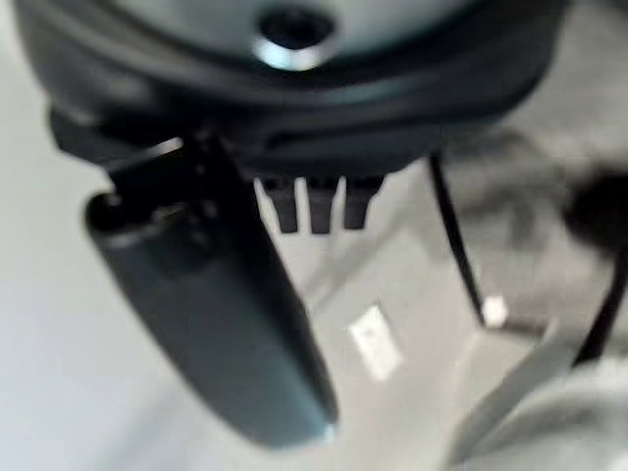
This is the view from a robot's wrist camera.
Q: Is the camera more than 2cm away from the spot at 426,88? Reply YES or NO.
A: YES.
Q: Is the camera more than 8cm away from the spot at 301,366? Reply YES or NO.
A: NO.
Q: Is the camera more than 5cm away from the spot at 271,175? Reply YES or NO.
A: YES.
